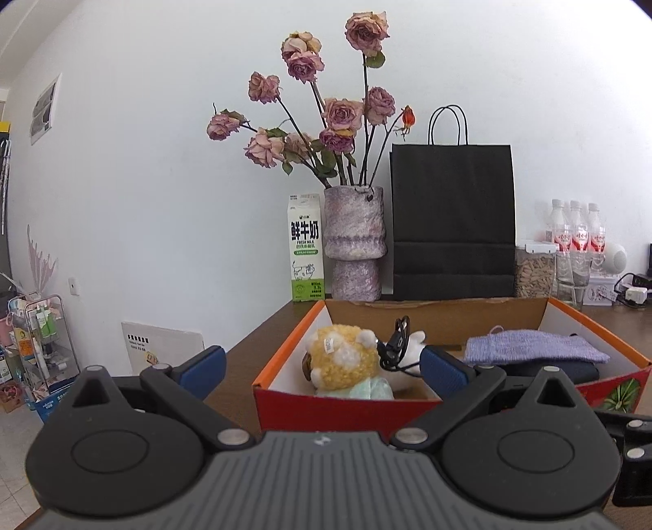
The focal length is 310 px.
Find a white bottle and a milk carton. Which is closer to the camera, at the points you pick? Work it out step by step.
White bottle: pixel (578, 225), depth ~ 53.4 cm
Milk carton: pixel (304, 214), depth ~ 64.7 cm
Depths: 53.4 < 64.7
Answer: white bottle
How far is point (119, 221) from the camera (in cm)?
91.7
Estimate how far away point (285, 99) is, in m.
0.699
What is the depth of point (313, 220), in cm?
64.8
